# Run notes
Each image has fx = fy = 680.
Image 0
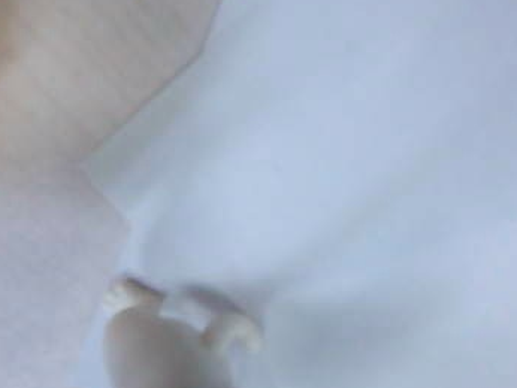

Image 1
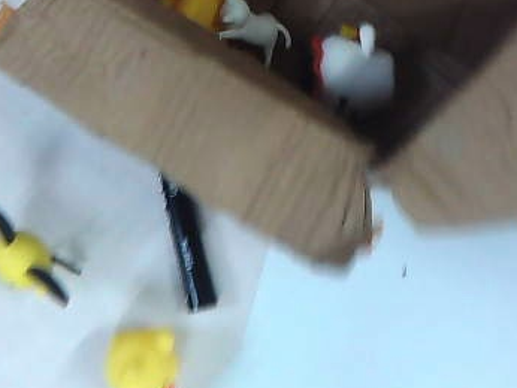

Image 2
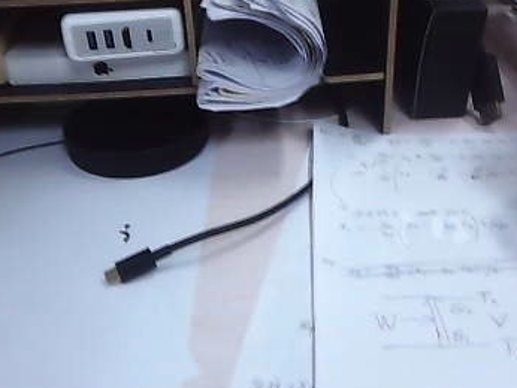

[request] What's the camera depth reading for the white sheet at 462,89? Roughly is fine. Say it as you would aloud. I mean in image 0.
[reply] eleven centimetres
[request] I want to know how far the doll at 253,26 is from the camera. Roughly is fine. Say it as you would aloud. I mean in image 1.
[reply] forty centimetres
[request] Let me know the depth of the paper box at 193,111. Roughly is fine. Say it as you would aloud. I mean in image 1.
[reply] thirty centimetres
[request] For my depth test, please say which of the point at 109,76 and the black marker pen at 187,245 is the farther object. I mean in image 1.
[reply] the black marker pen at 187,245
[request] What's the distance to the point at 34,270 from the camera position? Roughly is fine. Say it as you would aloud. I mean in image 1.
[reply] thirty-six centimetres
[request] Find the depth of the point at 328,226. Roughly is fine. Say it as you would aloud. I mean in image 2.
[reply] thirty-eight centimetres
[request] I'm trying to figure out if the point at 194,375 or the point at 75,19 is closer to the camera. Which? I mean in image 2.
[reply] the point at 194,375
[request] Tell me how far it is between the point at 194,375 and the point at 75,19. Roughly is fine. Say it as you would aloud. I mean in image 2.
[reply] twenty-four centimetres
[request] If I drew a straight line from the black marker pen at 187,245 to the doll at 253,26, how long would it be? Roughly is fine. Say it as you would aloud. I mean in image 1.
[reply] fourteen centimetres
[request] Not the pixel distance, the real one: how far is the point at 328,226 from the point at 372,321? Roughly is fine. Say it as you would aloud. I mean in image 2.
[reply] seven centimetres
